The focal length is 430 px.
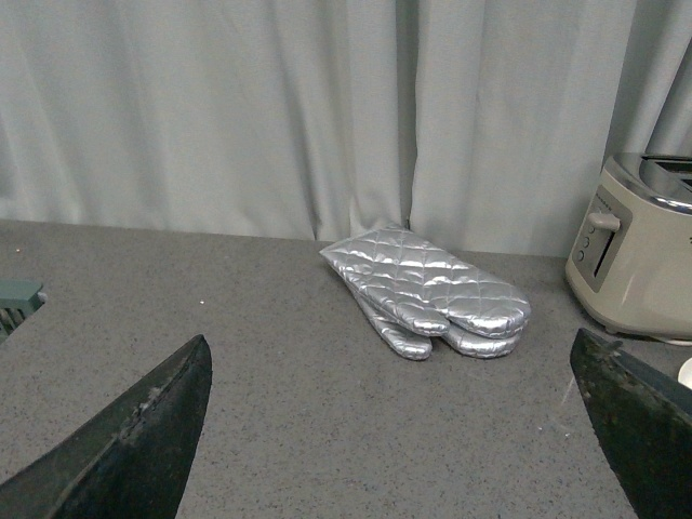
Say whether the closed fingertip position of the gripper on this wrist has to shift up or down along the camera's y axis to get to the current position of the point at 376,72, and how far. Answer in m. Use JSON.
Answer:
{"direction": "up", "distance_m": 0.265}

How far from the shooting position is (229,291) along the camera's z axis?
0.590 meters

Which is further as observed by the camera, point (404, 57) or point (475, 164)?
point (475, 164)

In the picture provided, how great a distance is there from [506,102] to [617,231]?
21.7 centimetres

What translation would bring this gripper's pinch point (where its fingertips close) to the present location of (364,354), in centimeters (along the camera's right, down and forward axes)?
(1.2, 8.4, 39.9)

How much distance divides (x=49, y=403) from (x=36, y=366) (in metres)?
0.066

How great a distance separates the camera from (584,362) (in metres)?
0.094

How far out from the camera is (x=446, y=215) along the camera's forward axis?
654 millimetres

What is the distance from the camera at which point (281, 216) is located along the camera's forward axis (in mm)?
696

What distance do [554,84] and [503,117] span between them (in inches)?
2.74

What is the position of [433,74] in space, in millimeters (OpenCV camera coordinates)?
(109, -240, 536)

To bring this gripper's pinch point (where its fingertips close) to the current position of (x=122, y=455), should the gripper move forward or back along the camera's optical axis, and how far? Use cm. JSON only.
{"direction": "back", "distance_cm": 3.7}

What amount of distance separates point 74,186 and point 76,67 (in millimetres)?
191

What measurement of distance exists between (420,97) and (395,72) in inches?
1.77

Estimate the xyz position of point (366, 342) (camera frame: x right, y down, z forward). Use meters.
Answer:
(0.024, 0.091, 0.519)

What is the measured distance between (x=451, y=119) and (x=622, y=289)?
294mm

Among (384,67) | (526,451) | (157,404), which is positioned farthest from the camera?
(384,67)

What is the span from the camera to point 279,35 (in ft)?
1.798

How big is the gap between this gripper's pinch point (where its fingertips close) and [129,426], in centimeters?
5.6

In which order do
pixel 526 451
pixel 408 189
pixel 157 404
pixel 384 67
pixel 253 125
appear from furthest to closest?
pixel 408 189 > pixel 253 125 > pixel 384 67 > pixel 526 451 > pixel 157 404

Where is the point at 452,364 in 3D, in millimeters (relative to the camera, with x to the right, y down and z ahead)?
(121, 112, 490)

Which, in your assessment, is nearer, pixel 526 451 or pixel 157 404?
pixel 157 404

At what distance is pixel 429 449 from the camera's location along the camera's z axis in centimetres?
39.5

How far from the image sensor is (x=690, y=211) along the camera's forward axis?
431 millimetres

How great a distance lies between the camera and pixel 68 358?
47.6 centimetres

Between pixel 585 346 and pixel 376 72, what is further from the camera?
pixel 376 72

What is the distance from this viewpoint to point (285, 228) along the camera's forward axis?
70.9 centimetres
